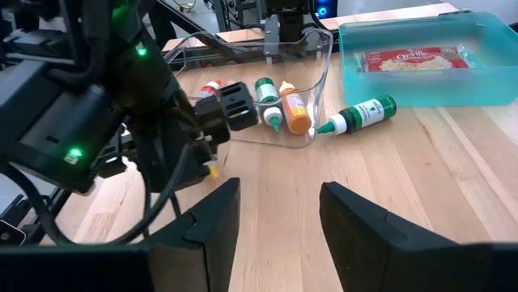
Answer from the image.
Operator: where's the teal tray near (478, 85) from the tool tip, lateral vertical and depth
Use a full sentence.
Robot: To bring the fingertips to the teal tray near (478, 85), the gripper must move 0.297 m right, 0.005 m up and 0.275 m forward.
Operator: Tell the distance of the fingers tips to the green-capped bottle near (361, 115). Use a full sentence.
Robot: From the fingertips, the distance to the green-capped bottle near (361, 115) comes to 0.300 m.
